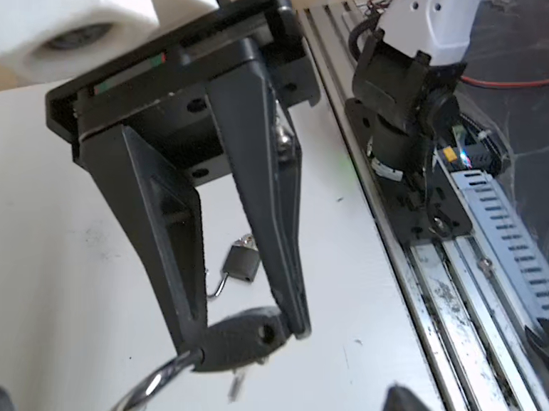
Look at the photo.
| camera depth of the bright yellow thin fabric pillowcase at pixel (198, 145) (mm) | bright yellow thin fabric pillowcase not visible |
| pixel of the dark padlock | (226, 347) |
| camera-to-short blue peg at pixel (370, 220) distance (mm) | not visible |
